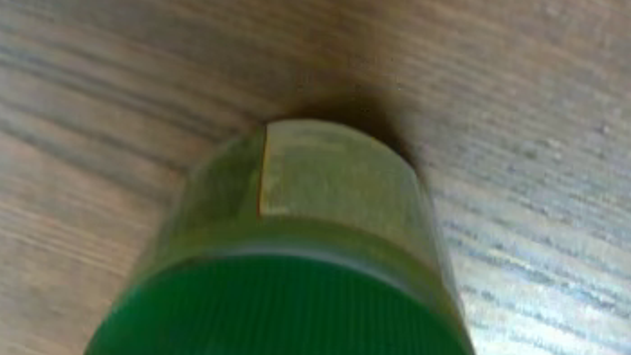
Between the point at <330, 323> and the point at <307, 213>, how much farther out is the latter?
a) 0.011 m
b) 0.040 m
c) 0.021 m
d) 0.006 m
c
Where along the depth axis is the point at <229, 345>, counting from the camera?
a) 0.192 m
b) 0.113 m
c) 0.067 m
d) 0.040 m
c
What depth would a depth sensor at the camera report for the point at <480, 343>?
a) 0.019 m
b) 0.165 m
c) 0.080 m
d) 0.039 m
b
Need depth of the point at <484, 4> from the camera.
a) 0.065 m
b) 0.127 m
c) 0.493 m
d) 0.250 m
b
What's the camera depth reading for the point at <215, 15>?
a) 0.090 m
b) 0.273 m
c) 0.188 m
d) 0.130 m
d
